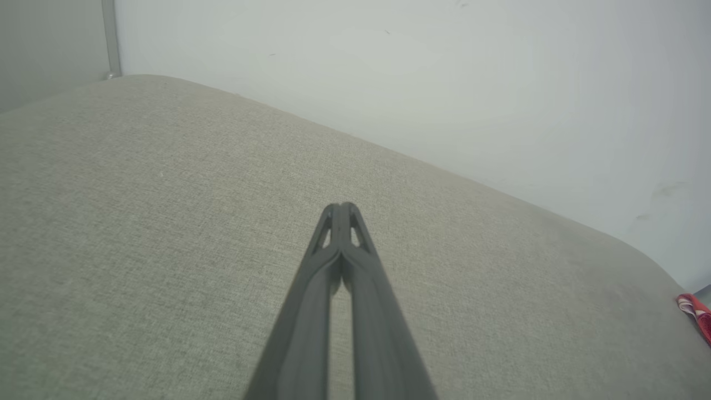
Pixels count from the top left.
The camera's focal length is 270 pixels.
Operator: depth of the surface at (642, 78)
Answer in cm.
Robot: around 53.8 centimeters
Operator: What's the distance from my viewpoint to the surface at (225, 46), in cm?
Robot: around 58.2 centimeters
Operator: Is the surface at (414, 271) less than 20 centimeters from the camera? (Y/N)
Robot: N
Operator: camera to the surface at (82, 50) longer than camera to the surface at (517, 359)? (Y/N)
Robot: Y
